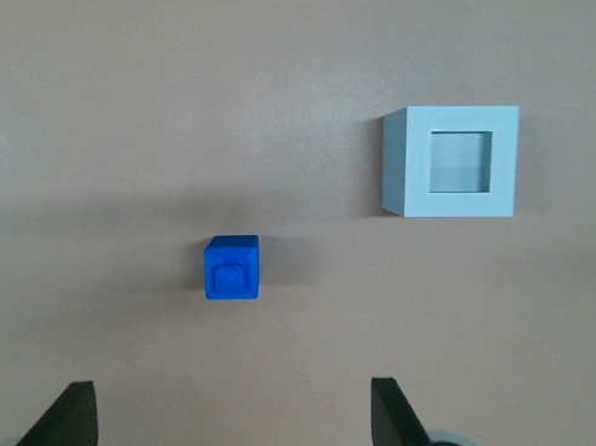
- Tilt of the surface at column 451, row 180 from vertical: 88 deg
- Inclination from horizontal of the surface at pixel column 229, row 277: 9 deg
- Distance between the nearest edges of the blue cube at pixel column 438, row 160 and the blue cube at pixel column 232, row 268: 4.8 inches
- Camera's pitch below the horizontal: 82 deg
